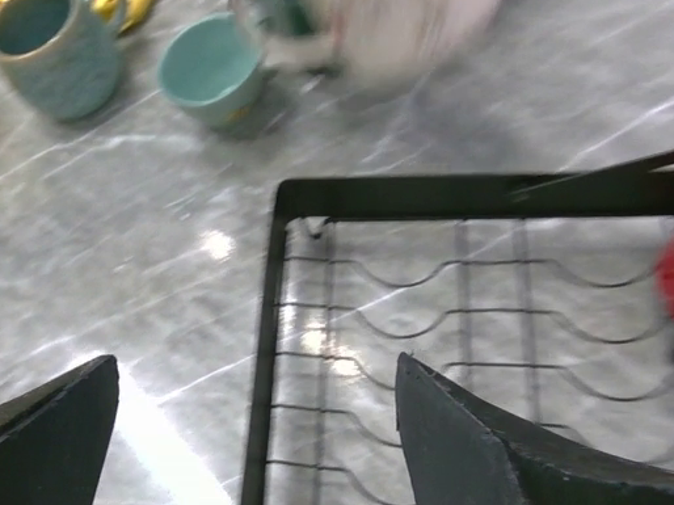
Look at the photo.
0.8m forward along the gripper axis — would that still leave it short of the small pale teal cup at [211, 72]? (Y/N) N
how far do the fingers have to go forward to get to the grey-green mug at [57, 53]
(Unit: metres) 0.361
Identify whether the small pale teal cup at [211, 72] is left or right of the gripper in the image. left
Along the gripper's pointing direction, would the dish rack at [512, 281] lie beyond a 0.091m advance? (Y/N) Y
Should you shift left or right to be lined up with the dish rack? right
Checking alignment with the grey-green mug at [57, 53]: does the arm go left or right? left
